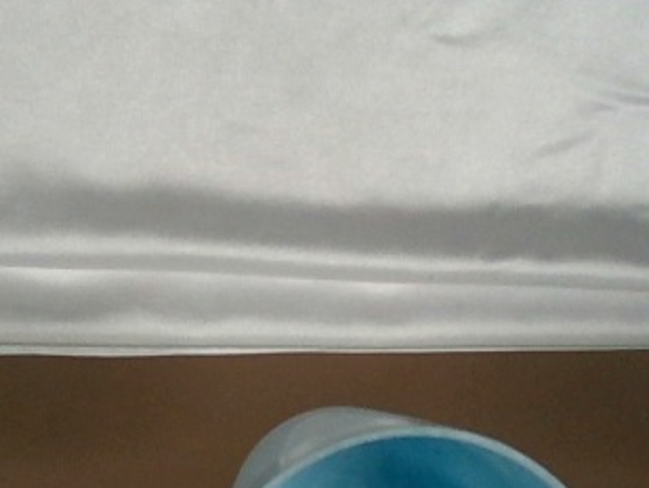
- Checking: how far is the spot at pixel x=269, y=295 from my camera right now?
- 389 mm
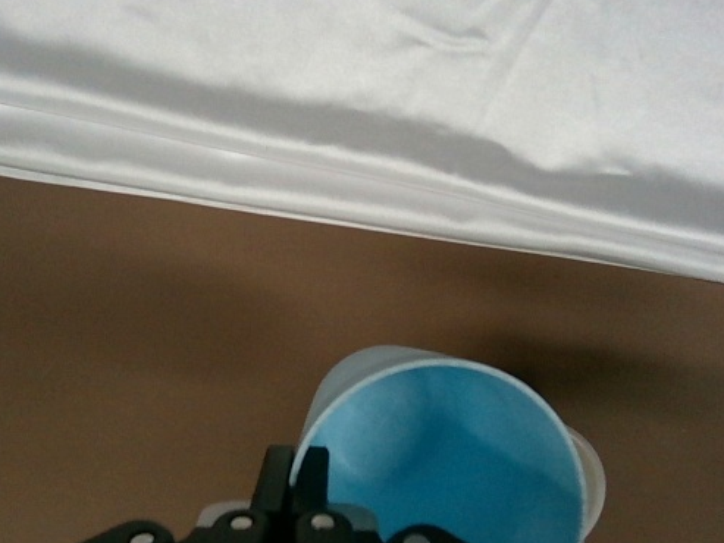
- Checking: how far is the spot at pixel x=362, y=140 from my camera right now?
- 349 mm
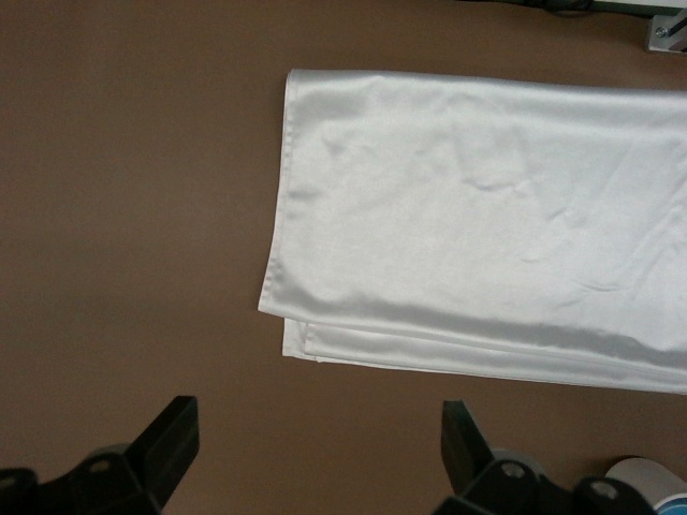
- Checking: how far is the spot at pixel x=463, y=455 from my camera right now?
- 121 mm
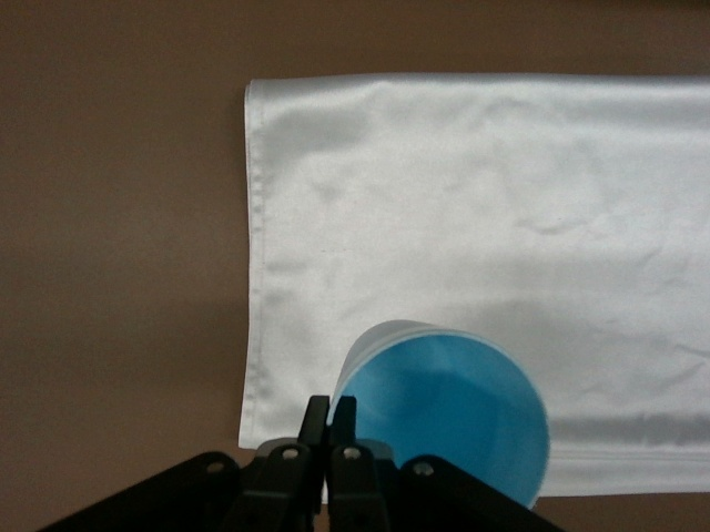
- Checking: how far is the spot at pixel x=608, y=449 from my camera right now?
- 366 mm
